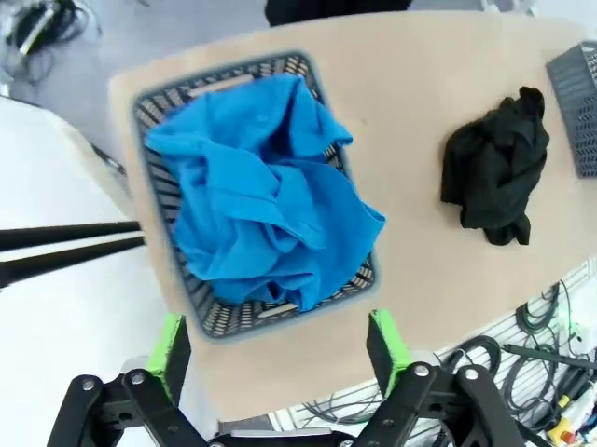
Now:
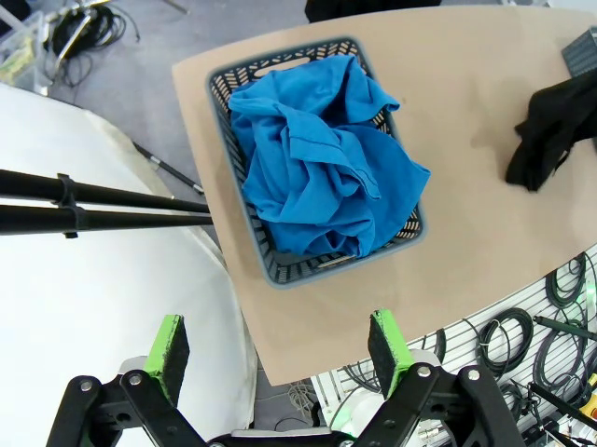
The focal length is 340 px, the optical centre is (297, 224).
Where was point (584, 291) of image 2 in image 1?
[556, 315]
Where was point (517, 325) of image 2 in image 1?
[484, 353]
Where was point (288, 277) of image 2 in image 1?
[226, 330]
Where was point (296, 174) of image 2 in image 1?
[224, 226]
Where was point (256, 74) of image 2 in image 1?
[190, 94]
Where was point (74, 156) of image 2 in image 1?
[27, 164]
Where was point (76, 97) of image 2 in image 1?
[36, 95]
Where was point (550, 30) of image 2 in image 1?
[537, 40]
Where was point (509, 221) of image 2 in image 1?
[478, 254]
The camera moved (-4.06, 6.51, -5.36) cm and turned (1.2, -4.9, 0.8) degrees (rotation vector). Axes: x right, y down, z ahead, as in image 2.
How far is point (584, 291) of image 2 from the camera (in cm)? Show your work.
Same point in image 1: (556, 315)
Lens distortion: too large to triangulate
Depth by eye ~ 72.0 cm
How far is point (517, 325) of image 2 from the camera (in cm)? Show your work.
Same point in image 1: (484, 353)
Lens distortion: too large to triangulate
Depth by eye ~ 71.3 cm
